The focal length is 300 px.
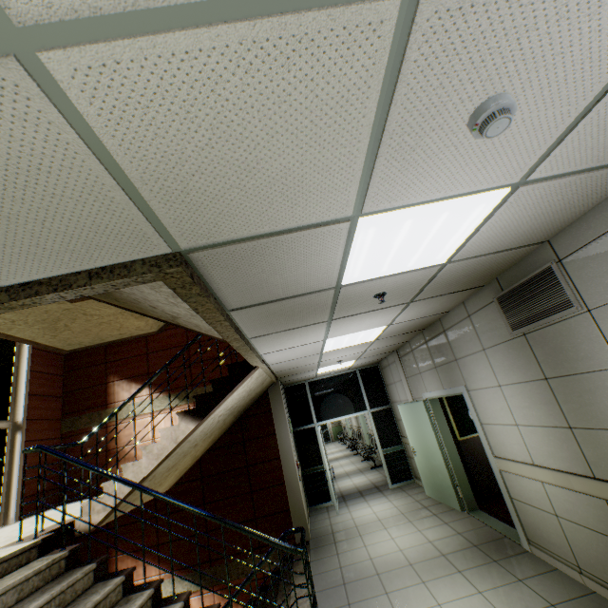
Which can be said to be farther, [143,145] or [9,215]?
[9,215]

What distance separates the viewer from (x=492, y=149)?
1.46m

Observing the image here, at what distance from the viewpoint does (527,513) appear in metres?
3.94

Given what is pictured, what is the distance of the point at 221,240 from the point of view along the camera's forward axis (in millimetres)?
1644

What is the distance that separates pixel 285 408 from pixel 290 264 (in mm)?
6184

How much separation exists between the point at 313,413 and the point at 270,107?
28.7ft

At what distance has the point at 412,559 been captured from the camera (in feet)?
14.9

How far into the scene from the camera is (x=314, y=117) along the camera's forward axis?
1085mm

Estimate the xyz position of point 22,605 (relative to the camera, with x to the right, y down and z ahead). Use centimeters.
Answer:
(-236, 253, 255)

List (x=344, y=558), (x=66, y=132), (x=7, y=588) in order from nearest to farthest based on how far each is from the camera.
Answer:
(x=66, y=132), (x=7, y=588), (x=344, y=558)

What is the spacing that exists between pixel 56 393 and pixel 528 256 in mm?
9234

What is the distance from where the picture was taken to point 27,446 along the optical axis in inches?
236

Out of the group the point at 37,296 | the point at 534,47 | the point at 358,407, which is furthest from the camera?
the point at 358,407

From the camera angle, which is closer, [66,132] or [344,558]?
[66,132]

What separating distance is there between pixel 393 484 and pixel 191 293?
8599 mm

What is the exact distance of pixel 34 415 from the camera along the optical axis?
20.7 feet

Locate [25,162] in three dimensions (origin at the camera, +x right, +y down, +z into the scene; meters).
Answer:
(-0.91, -0.46, 1.00)

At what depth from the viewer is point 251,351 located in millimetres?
3756

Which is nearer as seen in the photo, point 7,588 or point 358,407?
point 7,588

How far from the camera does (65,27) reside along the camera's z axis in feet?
2.38

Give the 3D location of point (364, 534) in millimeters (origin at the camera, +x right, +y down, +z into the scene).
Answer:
(1149, 4387, 5789)

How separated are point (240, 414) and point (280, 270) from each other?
548cm

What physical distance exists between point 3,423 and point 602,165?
29.7 feet
